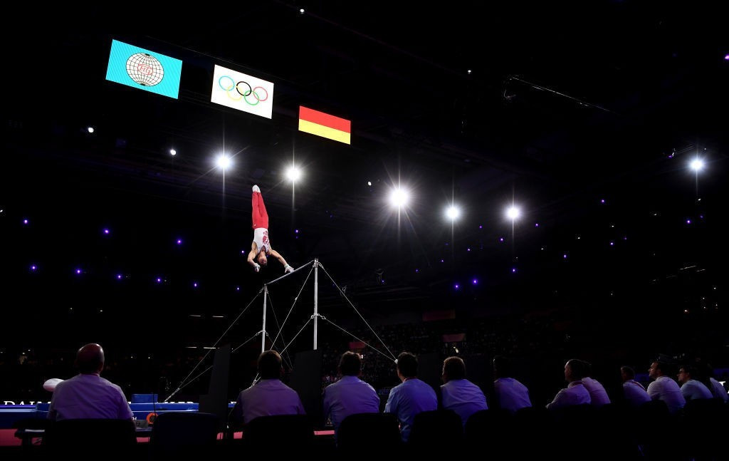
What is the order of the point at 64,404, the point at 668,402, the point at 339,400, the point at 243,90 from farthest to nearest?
the point at 243,90 → the point at 668,402 → the point at 339,400 → the point at 64,404

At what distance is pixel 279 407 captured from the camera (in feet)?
12.2

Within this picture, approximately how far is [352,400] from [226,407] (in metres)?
1.26

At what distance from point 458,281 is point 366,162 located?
7.19 m

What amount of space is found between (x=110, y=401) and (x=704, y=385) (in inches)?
273

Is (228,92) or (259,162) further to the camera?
(259,162)

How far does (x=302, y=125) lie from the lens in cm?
727

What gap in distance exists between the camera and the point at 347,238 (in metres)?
16.0

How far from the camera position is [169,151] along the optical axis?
9453 millimetres

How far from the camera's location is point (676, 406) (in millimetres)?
5715

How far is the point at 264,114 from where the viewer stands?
689cm

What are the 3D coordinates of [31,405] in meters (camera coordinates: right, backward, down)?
(-4.72, -6.93, 2.47)

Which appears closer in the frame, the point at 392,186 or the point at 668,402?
the point at 668,402

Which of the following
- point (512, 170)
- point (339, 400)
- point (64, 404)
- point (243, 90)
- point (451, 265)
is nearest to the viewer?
point (64, 404)

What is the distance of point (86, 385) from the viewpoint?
338 centimetres

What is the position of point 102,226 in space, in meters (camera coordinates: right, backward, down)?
(-7.72, -14.41, -0.13)

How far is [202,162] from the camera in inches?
397

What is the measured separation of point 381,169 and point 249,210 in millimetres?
4822

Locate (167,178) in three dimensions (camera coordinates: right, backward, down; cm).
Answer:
(-422, -1048, -112)

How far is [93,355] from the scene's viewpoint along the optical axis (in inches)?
136

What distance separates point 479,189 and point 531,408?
908 cm

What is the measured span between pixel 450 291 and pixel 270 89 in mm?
11426

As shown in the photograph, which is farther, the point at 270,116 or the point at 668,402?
the point at 270,116
